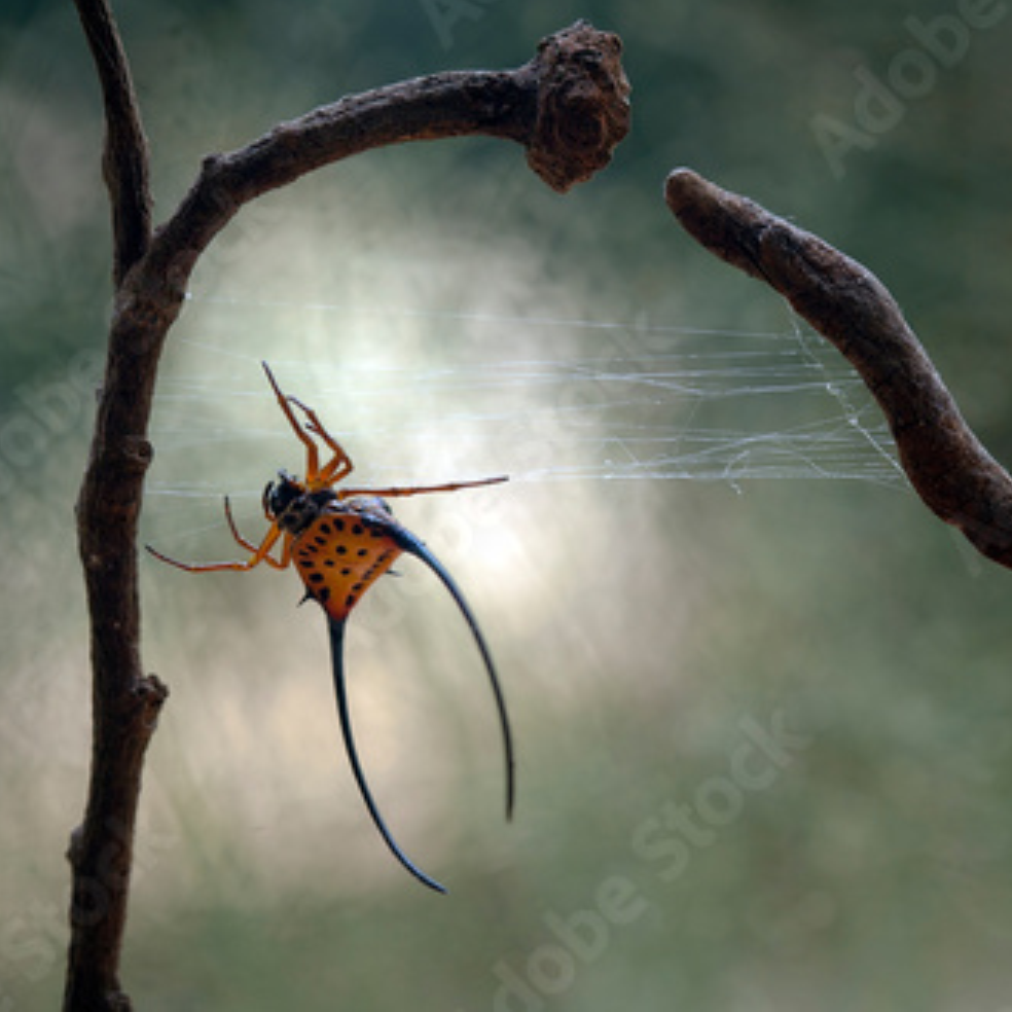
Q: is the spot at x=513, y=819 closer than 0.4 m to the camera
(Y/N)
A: Y
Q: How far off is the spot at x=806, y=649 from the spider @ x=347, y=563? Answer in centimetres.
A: approx. 6.3 cm
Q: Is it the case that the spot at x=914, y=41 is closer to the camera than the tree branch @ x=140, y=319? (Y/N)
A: N
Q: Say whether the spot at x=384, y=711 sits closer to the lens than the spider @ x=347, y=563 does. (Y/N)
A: N
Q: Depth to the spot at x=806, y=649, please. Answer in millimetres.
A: approx. 180 mm
